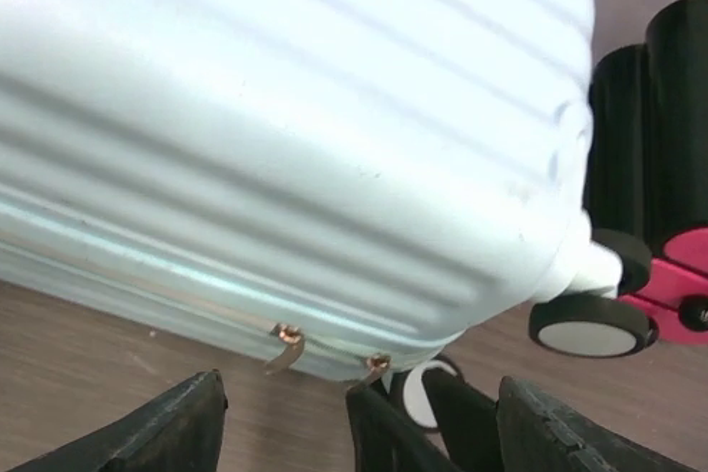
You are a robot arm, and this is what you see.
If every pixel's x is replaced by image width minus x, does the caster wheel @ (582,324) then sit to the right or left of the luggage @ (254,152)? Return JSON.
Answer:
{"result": "left"}
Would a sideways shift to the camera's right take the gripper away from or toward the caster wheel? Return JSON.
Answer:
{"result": "toward"}
